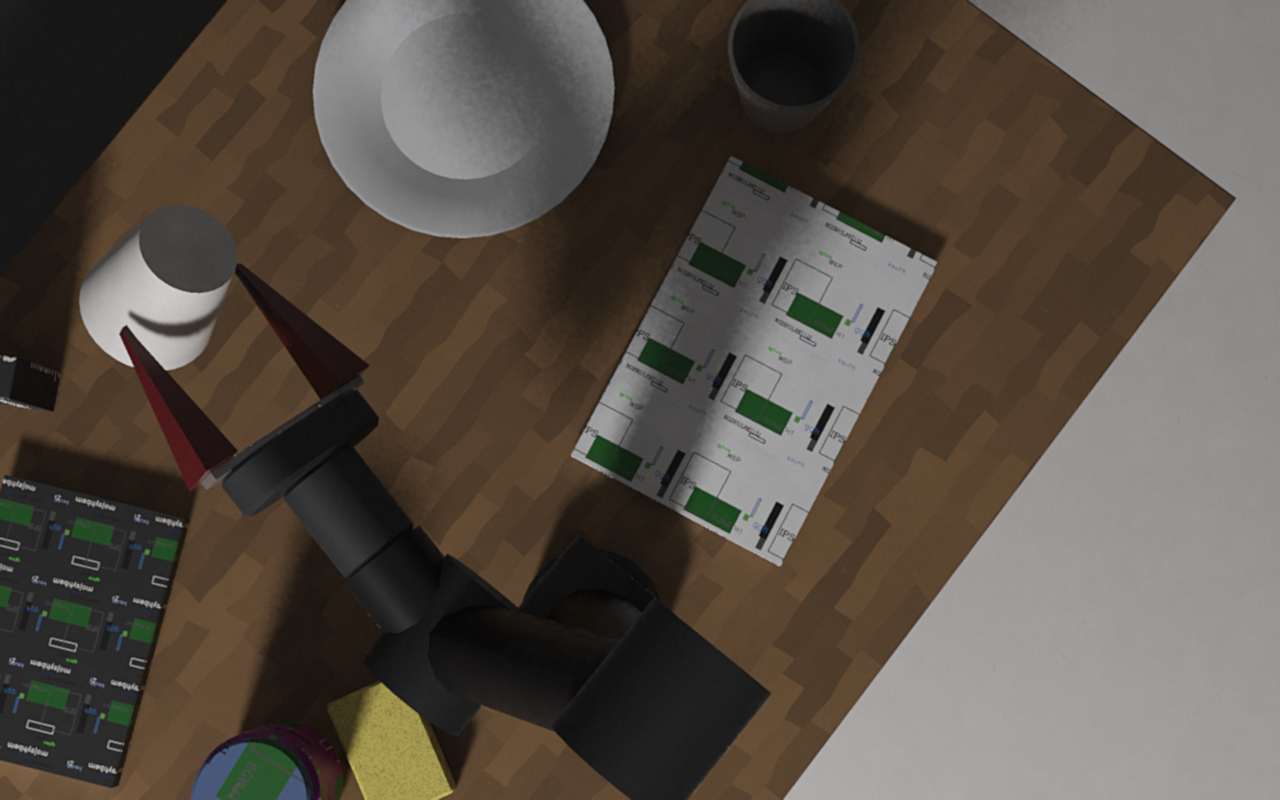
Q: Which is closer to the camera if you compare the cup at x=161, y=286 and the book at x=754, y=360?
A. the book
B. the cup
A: B. the cup
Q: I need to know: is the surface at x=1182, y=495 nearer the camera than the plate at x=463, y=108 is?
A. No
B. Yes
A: A. No
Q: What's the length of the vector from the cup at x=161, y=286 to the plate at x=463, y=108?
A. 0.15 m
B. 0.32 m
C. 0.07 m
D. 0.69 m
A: B. 0.32 m
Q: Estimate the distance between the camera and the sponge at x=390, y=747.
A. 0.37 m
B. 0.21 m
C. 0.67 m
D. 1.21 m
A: D. 1.21 m
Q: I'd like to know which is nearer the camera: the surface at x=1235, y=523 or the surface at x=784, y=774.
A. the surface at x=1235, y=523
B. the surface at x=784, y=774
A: B. the surface at x=784, y=774
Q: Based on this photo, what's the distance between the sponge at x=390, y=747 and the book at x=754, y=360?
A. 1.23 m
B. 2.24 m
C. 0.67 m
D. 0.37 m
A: D. 0.37 m
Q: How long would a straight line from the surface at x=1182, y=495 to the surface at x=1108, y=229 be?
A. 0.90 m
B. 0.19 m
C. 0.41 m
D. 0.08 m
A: A. 0.90 m
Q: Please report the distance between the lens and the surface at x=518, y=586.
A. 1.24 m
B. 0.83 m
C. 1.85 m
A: A. 1.24 m
